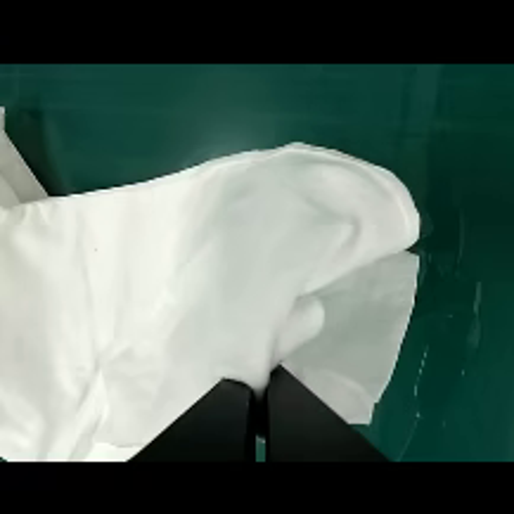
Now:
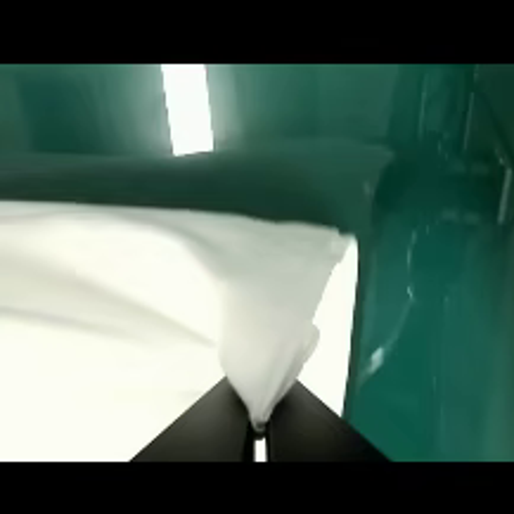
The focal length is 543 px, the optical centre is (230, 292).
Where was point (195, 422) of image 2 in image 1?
on the gripper
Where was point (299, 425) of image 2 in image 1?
on the gripper
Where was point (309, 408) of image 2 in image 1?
on the gripper
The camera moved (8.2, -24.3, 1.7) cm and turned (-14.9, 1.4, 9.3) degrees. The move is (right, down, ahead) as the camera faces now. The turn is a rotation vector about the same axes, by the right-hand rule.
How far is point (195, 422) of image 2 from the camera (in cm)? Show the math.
In image 1: it moves with the camera, so can't triangulate
Depth ≈ 12.1 cm
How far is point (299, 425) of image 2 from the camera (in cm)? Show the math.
In image 1: it moves with the camera, so can't triangulate
Depth ≈ 12.0 cm
